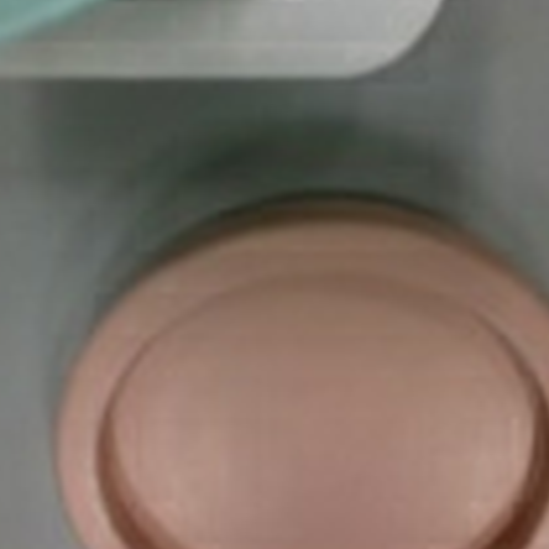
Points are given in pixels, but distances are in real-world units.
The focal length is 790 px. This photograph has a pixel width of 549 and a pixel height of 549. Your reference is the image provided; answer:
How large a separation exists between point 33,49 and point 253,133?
51 millimetres

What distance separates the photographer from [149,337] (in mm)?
179

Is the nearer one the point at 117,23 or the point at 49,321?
the point at 117,23

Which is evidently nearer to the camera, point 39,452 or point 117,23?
point 117,23

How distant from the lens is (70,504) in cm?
19.7

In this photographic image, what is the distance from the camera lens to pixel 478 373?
0.20 m

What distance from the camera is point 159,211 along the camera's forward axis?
7.38 inches

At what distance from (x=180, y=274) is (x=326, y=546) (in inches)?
3.78

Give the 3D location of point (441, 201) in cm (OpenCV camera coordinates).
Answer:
(3.9, -1.7, 18.5)

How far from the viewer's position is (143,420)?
205 millimetres

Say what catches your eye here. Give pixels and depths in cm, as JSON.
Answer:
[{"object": "pan", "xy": [321, 405], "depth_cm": 20.3}]

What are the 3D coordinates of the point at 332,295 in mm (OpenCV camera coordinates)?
(14, 5, 188)

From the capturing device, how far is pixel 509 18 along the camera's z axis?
169 millimetres

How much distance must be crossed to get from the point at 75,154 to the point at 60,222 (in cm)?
1.7

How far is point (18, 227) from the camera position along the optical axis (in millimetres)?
190

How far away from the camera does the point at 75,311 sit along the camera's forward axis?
19.8 centimetres

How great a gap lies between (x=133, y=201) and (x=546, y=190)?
0.10 metres
